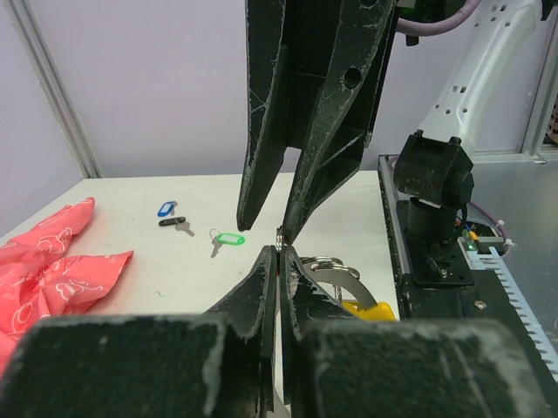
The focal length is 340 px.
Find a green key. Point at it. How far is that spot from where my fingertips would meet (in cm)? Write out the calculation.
Where the fingertips would meet: at (278, 252), depth: about 14.9 cm
Green key: at (228, 239), depth: about 54.7 cm
Forward = object depth - fingertip depth = 54.7 - 14.9 = 39.8 cm
Right of the fingertips: about -8.7 cm
Down from the fingertips: about 3.1 cm
Distance = sqrt(forward^2 + right^2 + down^2) = sqrt(39.8^2 + (-8.7)^2 + 3.1^2) = 40.9 cm
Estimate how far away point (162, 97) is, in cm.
75.6
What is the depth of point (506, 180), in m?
0.611
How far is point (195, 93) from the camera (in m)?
0.741
